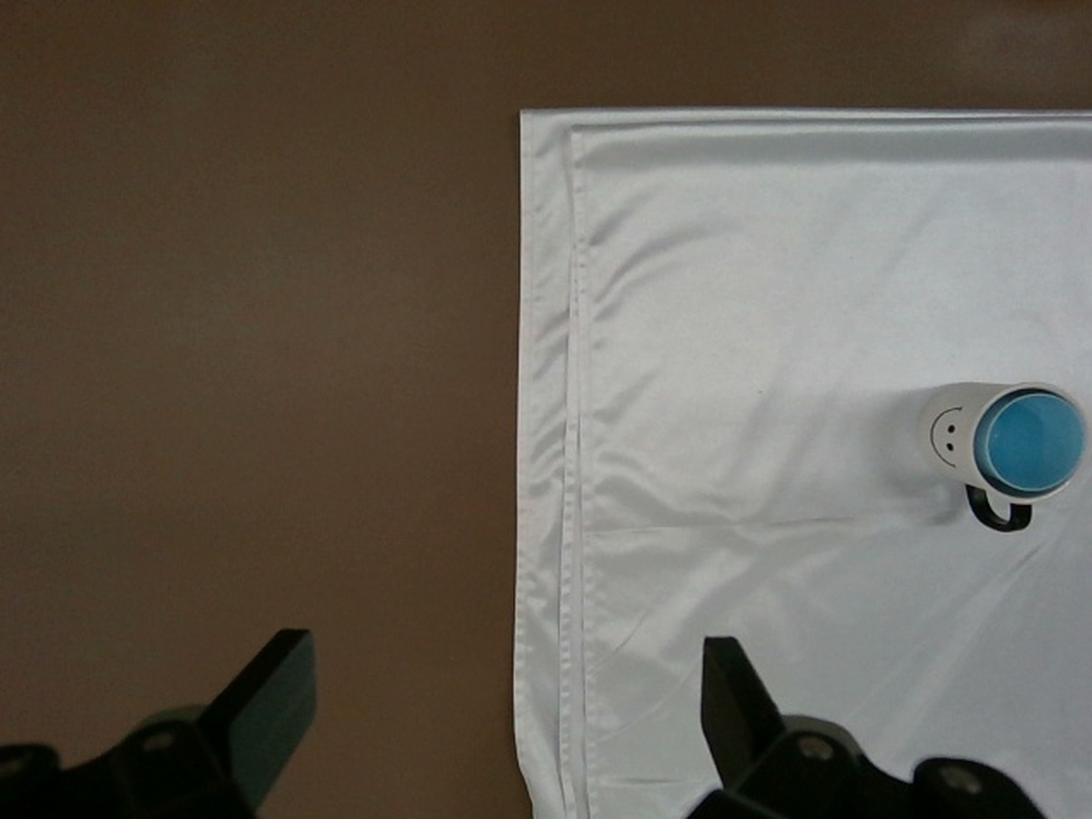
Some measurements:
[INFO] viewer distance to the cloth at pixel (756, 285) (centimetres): 58.2
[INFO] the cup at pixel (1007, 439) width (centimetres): 11.5
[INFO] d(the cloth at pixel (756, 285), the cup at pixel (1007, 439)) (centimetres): 23.0
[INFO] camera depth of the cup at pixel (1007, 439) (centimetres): 50.6
